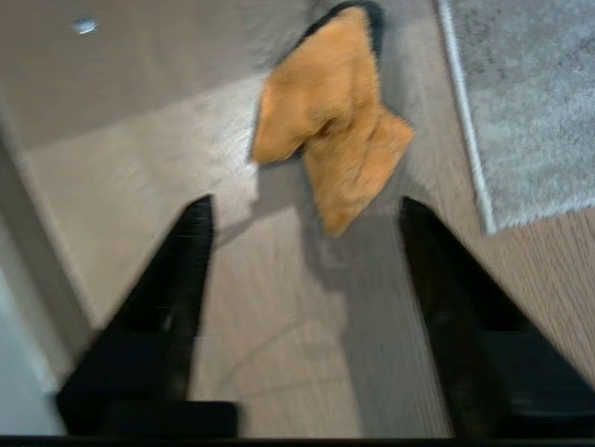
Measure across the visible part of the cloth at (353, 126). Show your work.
Actual size ≈ 12.8 cm
Edges: (282, 59), (396, 166)
Apparent size = √((396 - 282)² + (166 - 59)²) = 156 px
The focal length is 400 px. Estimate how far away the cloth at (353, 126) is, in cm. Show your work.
Depth = focal length · actual size / apparent size = 400 · 12.8 / 156 = 32.8 cm
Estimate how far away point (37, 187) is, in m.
0.385
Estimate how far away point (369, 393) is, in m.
0.428
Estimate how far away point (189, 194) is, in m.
0.376
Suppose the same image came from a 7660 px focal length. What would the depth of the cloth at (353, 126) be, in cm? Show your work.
Depth = focal length · actual size / apparent size = 7660 · 12.8 / 156 = 628.5 cm
